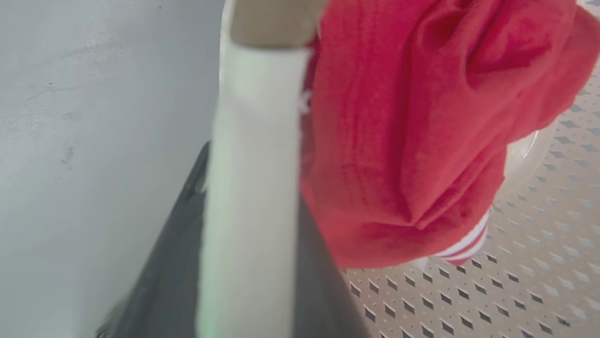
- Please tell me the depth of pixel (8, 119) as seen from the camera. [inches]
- 10.6 inches from the camera.
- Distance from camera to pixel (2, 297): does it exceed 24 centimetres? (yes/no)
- Yes.
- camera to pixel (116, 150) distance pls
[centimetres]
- The depth is 31.4 centimetres.
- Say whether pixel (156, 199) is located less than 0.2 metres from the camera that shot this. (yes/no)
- No.
